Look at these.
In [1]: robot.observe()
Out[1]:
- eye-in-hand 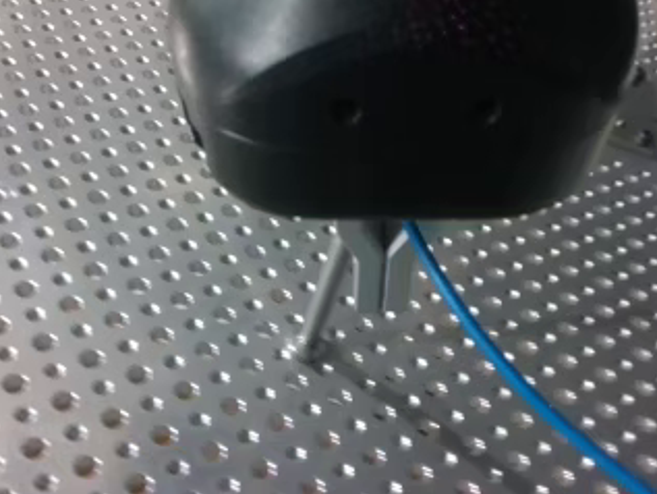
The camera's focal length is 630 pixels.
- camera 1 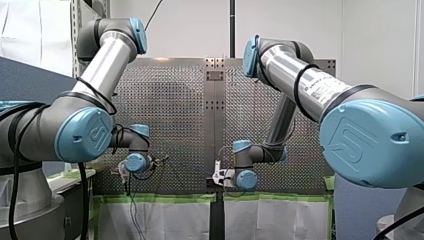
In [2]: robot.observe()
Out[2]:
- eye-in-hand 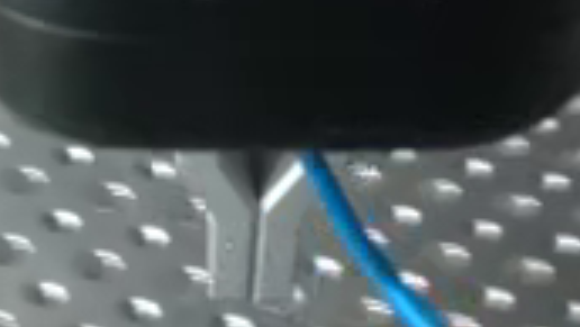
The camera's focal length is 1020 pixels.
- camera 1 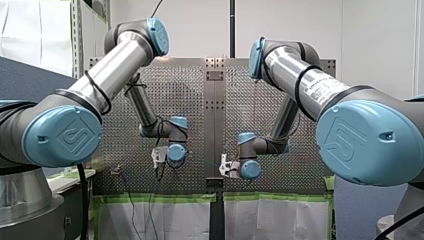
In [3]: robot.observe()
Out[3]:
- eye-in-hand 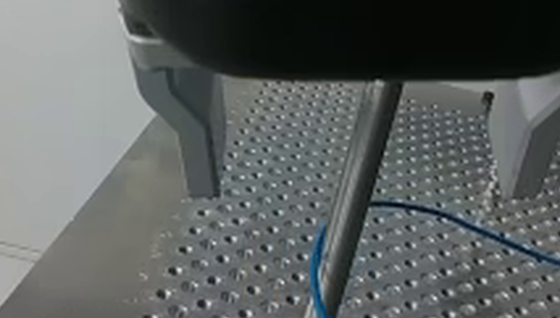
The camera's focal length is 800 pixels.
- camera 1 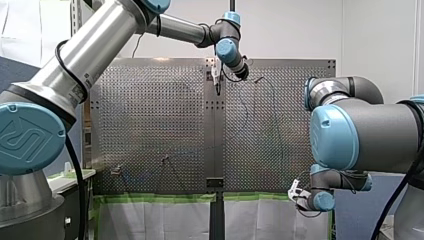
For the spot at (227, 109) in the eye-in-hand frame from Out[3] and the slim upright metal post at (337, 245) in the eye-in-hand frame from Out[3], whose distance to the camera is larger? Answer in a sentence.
Given the spot at (227, 109) in the eye-in-hand frame from Out[3] and the slim upright metal post at (337, 245) in the eye-in-hand frame from Out[3], the farther one from the lens is the spot at (227, 109) in the eye-in-hand frame from Out[3].
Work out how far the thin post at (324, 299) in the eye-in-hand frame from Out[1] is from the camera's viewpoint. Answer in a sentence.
Along the camera's viewing axis, the thin post at (324, 299) in the eye-in-hand frame from Out[1] is 24.8 cm out.
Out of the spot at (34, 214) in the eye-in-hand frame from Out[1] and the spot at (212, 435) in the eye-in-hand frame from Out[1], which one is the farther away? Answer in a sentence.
Out of the spot at (34, 214) in the eye-in-hand frame from Out[1] and the spot at (212, 435) in the eye-in-hand frame from Out[1], the one further from the camera is the spot at (34, 214) in the eye-in-hand frame from Out[1].
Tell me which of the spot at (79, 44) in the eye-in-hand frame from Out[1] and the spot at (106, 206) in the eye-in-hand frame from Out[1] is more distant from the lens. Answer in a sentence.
Between the spot at (79, 44) in the eye-in-hand frame from Out[1] and the spot at (106, 206) in the eye-in-hand frame from Out[1], the greater distance from the camera belongs to the spot at (79, 44) in the eye-in-hand frame from Out[1].
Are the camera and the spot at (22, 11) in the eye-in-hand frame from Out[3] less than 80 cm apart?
no
